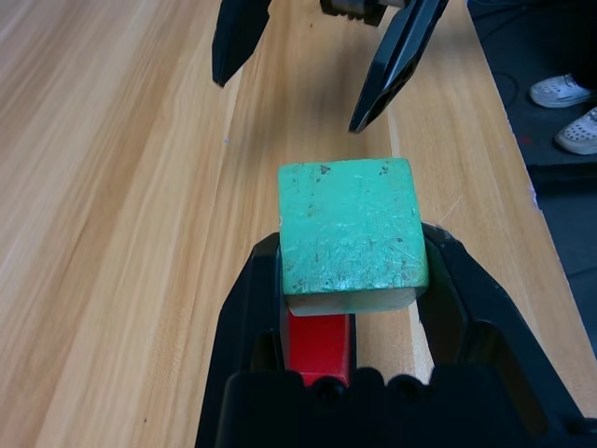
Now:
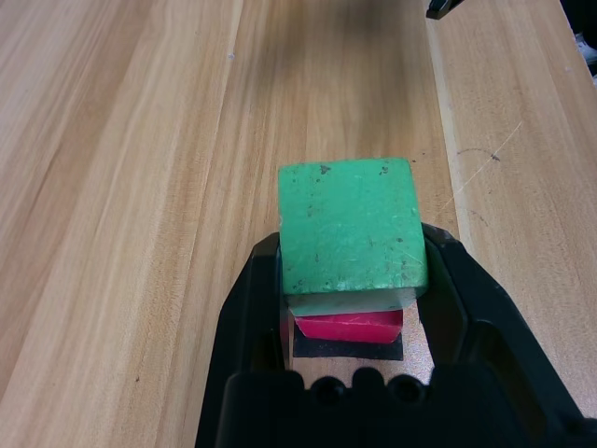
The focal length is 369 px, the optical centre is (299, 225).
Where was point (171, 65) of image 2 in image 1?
[177, 150]
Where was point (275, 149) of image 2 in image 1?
[260, 222]
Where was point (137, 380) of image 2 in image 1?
[145, 421]
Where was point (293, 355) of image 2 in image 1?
hidden
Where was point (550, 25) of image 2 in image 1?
[489, 109]
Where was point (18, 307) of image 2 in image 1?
[51, 360]
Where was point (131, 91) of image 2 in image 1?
[145, 173]
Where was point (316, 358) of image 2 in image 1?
hidden
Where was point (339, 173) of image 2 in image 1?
moved
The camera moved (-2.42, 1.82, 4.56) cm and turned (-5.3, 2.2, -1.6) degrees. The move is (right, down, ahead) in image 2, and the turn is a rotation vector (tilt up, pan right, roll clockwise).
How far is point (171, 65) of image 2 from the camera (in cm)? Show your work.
In image 1: (177, 150)
Lens distortion: small
Corrected for the turn = (177, 150) rotated by (5.3, -2.2, 1.6) degrees = (161, 109)
Shift in y = 109 - 65 = 44 px
Pixels from centre = 109 - 225 = -116 px
Depth = (focal length · move down - pixels from centre · move ahead) / shift = (369 · 1.82 - (-116) · 4.56) / 44 = (671.58 - (-528.96)) / 44 = 1200.54 / 44 = 27.3 cm
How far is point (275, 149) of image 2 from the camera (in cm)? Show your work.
In image 1: (260, 222)
Lens distortion: small
Corrected for the turn = (260, 222) rotated by (5.3, -2.2, 1.6) degrees = (246, 186)
Shift in y = 186 - 149 = 37 px
Pixels from centre = 186 - 225 = -39 px
Depth = (focal length · move down - pixels from centre · move ahead) / shift = (369 · 1.82 - (-39) · 4.56) / 37 = (671.58 - (-177.84)) / 37 = 849.42 / 37 = 23.0 cm
